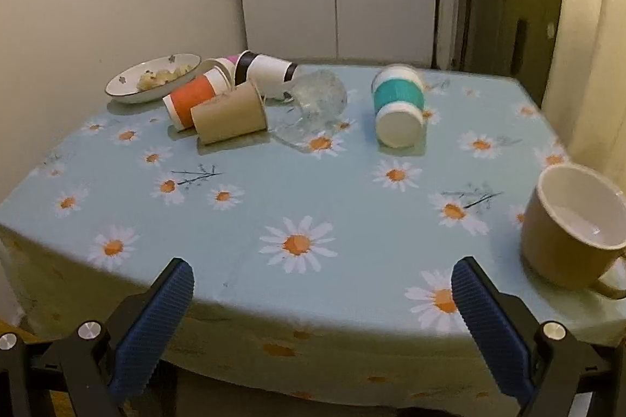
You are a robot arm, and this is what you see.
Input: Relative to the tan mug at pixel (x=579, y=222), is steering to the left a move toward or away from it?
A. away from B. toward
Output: A.
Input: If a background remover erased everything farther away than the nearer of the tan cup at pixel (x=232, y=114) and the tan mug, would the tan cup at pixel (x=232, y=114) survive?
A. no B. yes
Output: A.
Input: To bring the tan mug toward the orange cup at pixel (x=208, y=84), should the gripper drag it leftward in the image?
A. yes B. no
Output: A.
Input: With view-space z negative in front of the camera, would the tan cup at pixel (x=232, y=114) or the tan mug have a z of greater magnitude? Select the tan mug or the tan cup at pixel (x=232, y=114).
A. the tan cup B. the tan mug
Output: A.
